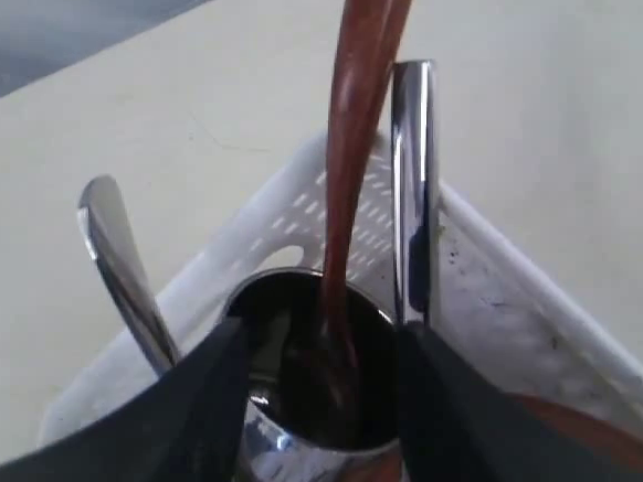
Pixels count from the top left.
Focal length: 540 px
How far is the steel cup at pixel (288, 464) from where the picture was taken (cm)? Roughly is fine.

14cm

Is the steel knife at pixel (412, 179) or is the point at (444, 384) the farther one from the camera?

the steel knife at pixel (412, 179)

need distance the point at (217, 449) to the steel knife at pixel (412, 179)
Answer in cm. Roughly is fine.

7cm

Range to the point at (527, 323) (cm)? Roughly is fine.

19cm

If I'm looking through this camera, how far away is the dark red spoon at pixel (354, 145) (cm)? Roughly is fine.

13cm

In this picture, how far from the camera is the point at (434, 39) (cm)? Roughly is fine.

23cm

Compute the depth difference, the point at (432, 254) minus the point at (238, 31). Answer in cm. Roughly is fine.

-15cm

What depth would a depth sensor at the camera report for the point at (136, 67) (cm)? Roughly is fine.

30cm

